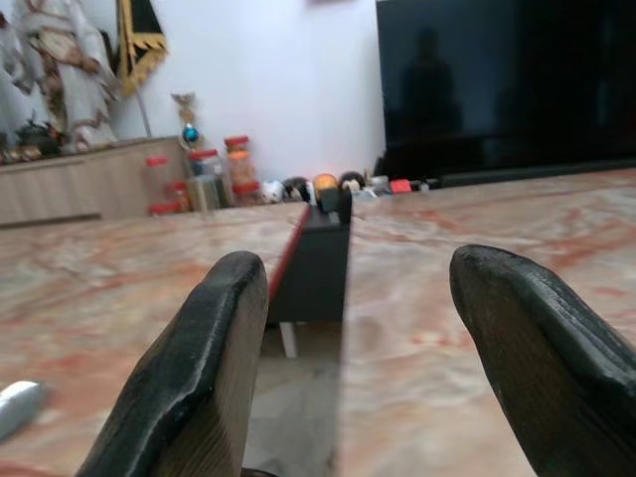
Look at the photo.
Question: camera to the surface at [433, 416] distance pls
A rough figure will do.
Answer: 27 cm

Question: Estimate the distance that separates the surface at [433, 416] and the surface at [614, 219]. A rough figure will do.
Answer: 47 cm

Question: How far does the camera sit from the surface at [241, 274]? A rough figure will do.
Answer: 8 cm

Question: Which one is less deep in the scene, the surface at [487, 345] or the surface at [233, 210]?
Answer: The surface at [487, 345]

